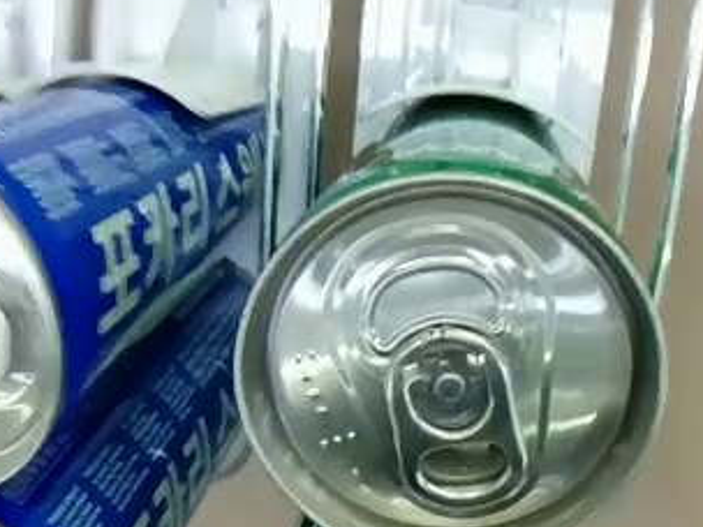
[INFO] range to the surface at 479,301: 9.6 cm
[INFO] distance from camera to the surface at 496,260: 9.5 cm
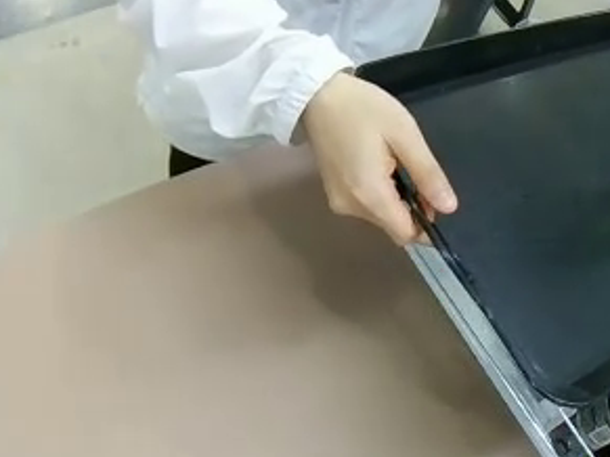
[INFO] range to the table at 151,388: 61.2 cm
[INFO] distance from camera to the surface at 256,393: 62.5 cm
